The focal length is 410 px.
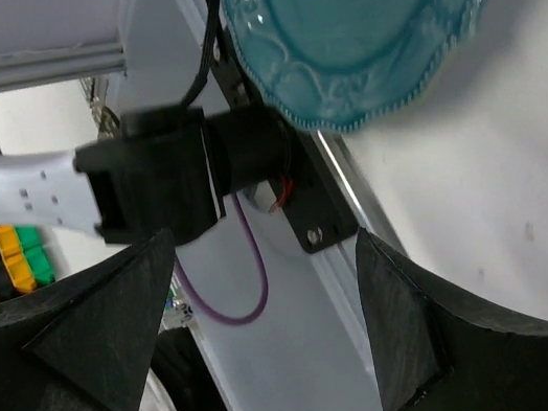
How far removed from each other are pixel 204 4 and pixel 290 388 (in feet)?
1.435

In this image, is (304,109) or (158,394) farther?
(158,394)

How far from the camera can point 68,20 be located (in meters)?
0.511

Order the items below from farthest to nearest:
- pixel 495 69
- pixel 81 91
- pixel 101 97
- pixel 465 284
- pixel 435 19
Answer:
1. pixel 81 91
2. pixel 101 97
3. pixel 465 284
4. pixel 495 69
5. pixel 435 19

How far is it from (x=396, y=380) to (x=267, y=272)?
356 mm

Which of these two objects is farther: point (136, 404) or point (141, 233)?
point (141, 233)

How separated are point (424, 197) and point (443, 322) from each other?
0.193m

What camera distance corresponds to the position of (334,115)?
0.231m

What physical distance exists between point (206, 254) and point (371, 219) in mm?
338

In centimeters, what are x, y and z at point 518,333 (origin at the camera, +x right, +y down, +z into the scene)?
(3.2, 1.7, 5.4)

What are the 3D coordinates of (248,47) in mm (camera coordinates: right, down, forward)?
(-18, -110, 280)

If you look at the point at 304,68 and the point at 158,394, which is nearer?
the point at 304,68

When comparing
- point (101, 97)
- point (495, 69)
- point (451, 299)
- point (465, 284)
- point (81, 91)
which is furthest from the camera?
point (81, 91)

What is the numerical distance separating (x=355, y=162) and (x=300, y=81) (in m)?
0.071

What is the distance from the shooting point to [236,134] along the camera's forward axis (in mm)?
293

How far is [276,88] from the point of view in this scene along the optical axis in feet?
0.883

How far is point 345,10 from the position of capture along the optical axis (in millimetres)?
221

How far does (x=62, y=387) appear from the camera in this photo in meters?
0.076

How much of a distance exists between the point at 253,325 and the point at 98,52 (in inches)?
17.12

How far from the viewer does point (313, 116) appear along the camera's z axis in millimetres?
245

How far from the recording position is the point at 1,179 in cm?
29.1

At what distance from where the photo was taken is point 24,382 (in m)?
0.065

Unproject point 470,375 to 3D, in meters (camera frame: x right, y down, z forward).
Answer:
(0.028, 0.024, 0.059)
